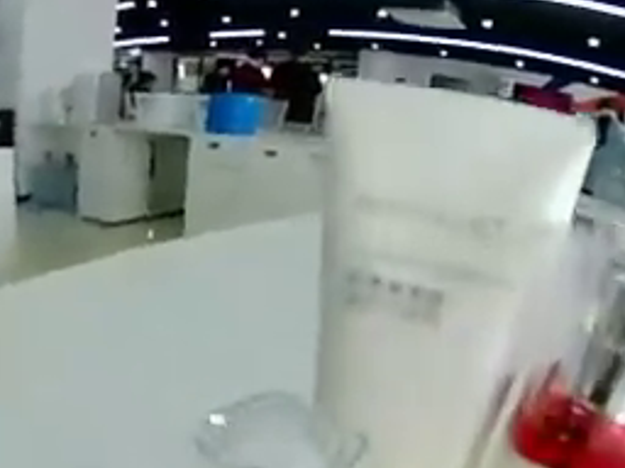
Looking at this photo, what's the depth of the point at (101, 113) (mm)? 3644 millimetres from the camera.
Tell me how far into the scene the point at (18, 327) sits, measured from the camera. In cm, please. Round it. That's 36 centimetres.
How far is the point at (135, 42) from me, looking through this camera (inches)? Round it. Around 214 inches.
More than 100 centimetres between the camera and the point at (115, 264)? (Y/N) N
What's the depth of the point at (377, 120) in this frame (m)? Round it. Somewhere near 0.11 metres.
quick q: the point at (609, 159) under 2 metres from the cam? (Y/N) N
